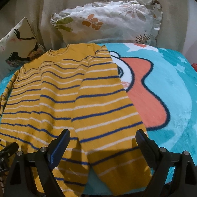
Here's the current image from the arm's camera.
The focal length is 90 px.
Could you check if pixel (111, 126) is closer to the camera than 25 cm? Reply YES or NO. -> YES.
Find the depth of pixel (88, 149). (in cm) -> 13.4
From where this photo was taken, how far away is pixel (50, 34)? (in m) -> 0.356
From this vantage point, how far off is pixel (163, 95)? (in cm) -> 19.7
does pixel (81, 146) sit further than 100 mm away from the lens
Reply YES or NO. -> YES.
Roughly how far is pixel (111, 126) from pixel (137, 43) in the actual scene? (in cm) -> 40.6
